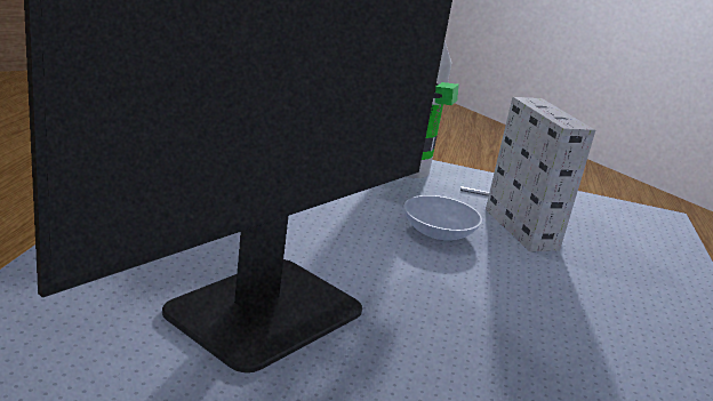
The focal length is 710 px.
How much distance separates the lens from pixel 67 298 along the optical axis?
896 mm

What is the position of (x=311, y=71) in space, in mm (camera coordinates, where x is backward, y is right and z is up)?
(-815, -51, 147)

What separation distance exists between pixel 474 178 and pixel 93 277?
0.938m

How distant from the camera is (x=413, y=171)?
106.9 centimetres

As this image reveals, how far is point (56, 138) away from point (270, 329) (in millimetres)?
371

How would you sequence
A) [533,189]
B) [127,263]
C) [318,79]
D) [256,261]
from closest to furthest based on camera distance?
[127,263], [318,79], [256,261], [533,189]

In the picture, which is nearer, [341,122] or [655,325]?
[341,122]

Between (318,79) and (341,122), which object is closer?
(318,79)

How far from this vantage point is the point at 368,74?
89.7 cm

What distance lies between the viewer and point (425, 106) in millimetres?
1026

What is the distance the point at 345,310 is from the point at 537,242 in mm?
417

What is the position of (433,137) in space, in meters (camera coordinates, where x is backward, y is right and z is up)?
(-1.412, 0.154, 0.125)

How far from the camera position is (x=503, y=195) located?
127.7 cm

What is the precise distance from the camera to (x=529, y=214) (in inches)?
47.20

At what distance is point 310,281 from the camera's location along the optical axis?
993 mm

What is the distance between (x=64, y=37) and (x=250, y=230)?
34.6cm

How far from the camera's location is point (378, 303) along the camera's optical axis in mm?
986
